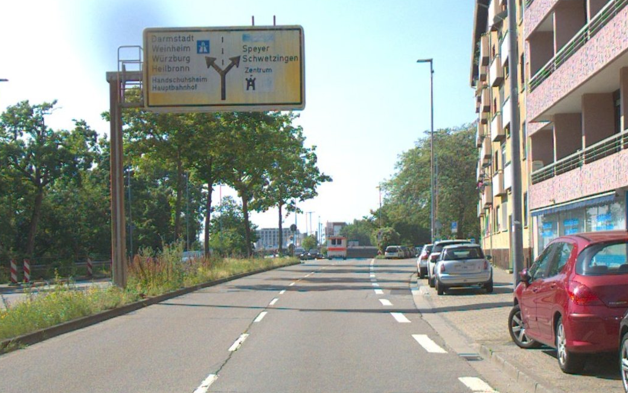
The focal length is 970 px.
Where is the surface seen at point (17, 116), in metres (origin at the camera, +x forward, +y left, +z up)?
(59.28, 17.97, 4.60)

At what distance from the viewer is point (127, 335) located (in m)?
17.5

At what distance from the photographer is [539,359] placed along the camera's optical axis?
483 inches

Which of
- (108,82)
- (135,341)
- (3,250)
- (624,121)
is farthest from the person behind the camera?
(3,250)

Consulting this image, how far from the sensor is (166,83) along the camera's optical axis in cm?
2734

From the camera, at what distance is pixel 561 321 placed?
11151mm

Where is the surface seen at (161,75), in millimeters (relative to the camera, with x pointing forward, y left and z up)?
(27340, 4256, 3189)

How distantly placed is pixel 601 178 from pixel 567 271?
57.7 feet

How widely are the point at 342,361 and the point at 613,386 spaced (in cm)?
452

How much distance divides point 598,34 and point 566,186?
7.52m

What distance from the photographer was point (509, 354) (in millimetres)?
12876

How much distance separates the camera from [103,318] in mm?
21161

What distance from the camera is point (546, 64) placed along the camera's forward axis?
34.7 m

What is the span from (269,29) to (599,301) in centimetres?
1834

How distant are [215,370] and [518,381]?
151 inches

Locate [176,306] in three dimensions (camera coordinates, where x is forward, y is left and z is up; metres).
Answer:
(25.93, 3.68, -2.80)

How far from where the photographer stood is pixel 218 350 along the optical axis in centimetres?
1485

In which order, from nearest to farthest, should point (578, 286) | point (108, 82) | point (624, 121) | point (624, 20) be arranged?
point (578, 286) → point (624, 20) → point (624, 121) → point (108, 82)

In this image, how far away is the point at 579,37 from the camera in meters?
30.3

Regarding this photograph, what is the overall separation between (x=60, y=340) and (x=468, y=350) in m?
6.81

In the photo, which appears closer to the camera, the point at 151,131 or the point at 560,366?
the point at 560,366

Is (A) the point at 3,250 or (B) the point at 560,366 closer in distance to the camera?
(B) the point at 560,366

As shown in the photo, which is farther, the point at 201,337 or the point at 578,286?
the point at 201,337
